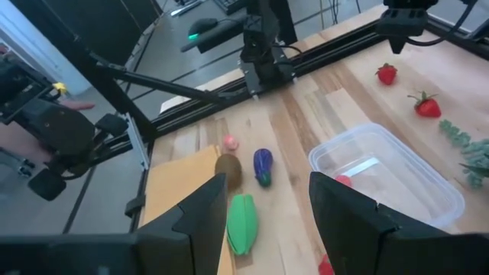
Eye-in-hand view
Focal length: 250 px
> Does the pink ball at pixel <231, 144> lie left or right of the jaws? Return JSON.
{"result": "left"}
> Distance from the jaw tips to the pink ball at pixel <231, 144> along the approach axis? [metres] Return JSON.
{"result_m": 0.40}
